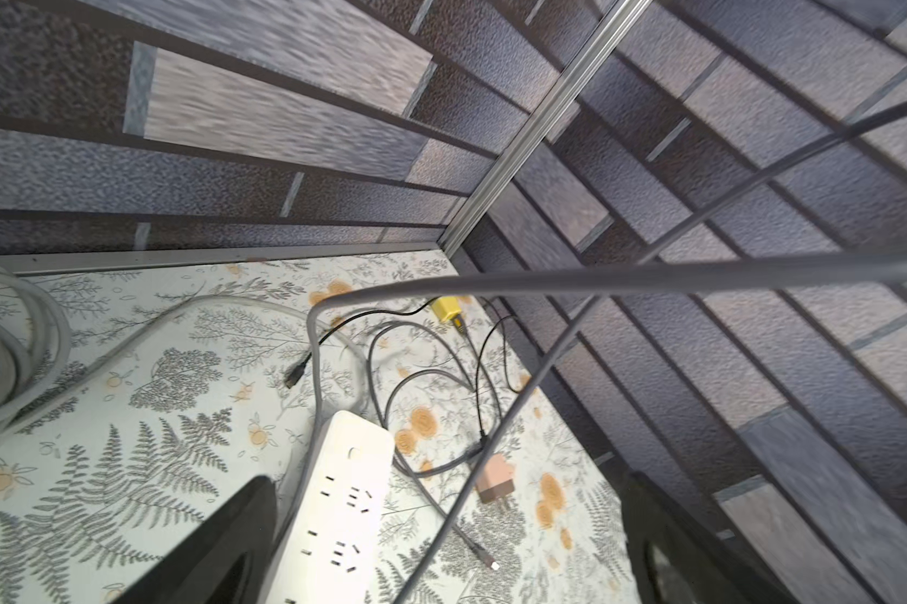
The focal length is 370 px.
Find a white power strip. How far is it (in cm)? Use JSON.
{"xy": [320, 570], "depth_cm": 28.0}
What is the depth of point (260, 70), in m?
0.353
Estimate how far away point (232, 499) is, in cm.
8.1
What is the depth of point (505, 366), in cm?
61.2
